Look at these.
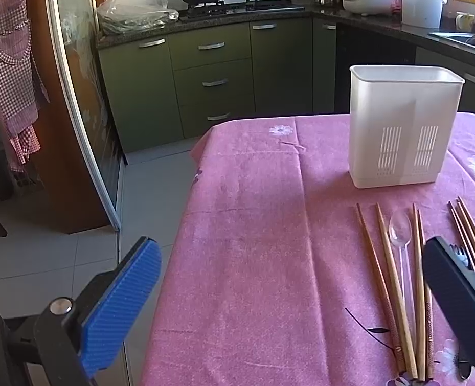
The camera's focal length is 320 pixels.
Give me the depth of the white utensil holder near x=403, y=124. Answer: 0.34 m
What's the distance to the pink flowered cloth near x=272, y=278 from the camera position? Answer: 0.32 m
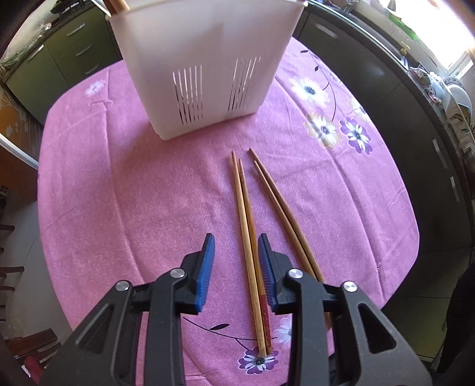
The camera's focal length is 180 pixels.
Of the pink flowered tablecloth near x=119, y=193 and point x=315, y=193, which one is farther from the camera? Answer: point x=315, y=193
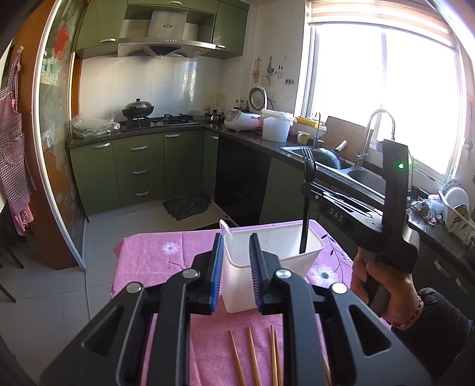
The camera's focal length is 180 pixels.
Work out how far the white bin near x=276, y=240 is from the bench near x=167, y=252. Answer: 0.26 m
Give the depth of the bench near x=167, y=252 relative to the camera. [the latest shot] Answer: 0.39 m
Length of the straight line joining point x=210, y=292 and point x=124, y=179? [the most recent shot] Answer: 1.67 m
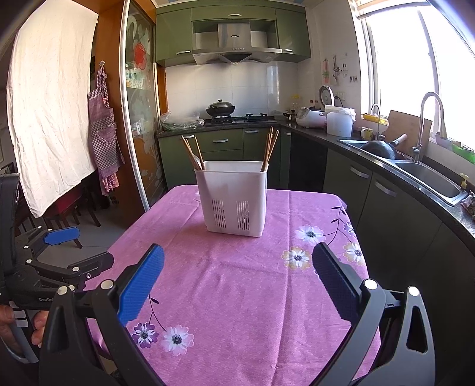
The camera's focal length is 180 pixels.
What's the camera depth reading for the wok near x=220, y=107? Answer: 1.75 m
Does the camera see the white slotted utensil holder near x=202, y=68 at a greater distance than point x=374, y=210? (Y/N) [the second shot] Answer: N
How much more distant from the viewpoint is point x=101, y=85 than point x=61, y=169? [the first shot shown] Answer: 0.38 m
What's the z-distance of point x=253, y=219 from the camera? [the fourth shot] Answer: 0.38 m
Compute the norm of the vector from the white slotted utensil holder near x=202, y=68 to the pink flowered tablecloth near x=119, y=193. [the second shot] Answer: 0.15 m
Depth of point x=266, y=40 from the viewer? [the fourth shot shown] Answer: 1.67 m
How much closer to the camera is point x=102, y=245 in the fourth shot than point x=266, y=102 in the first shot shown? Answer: 0.57 m
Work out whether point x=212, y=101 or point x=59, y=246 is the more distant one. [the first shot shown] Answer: point x=212, y=101
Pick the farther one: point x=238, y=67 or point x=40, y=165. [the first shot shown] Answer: point x=238, y=67
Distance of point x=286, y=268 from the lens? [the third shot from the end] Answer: 0.08 m
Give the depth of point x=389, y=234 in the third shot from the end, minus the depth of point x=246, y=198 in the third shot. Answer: -1.15 m
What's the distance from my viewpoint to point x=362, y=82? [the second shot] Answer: 0.45 m
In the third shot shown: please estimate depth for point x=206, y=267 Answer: 0.09 m
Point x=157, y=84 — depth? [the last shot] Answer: 1.65 m
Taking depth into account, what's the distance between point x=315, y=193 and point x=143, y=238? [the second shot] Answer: 0.20 m
